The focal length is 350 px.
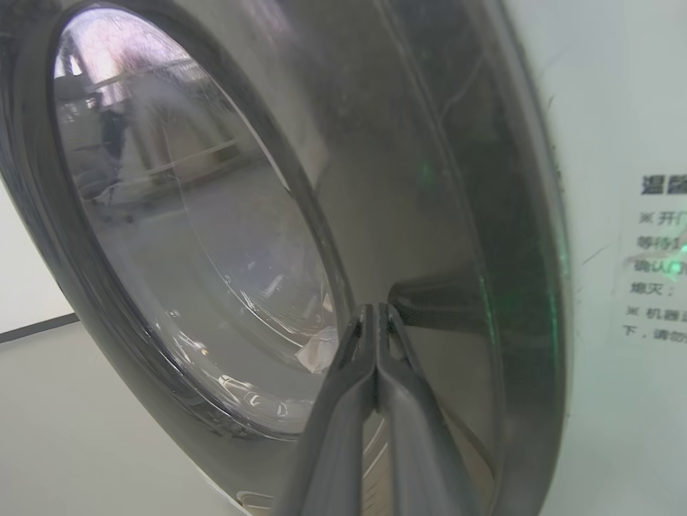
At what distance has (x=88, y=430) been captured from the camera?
2.632 feet

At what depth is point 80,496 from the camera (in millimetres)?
668

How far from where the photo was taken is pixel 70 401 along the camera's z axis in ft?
2.863

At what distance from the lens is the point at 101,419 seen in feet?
2.727
